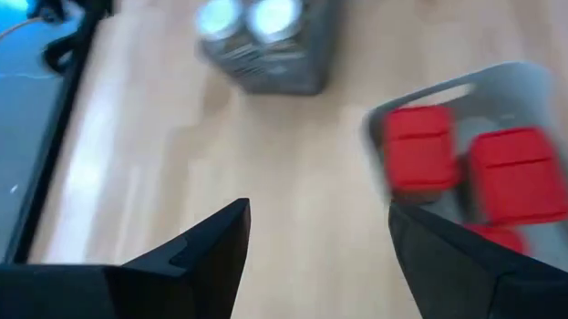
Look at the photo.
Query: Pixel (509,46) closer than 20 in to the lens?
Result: yes
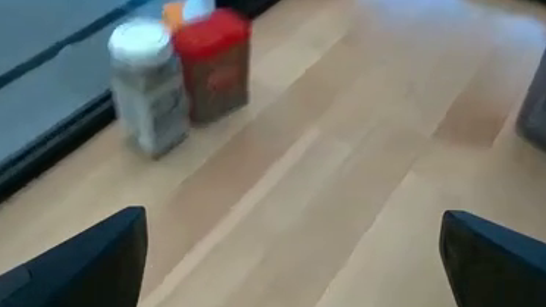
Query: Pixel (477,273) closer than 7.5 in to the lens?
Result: yes
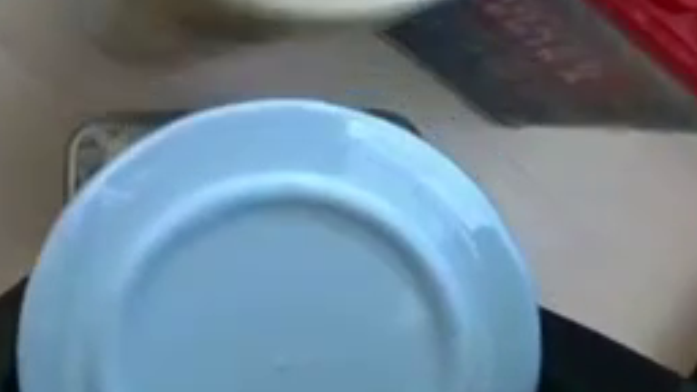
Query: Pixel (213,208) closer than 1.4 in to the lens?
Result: no
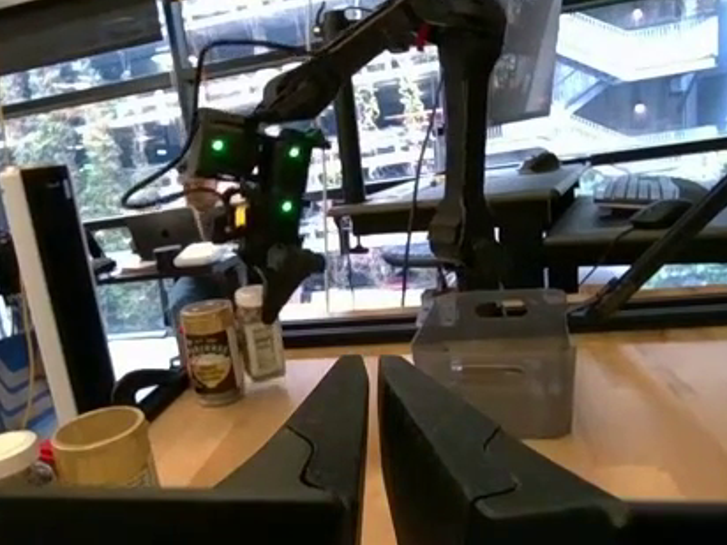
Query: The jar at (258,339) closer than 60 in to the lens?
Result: yes
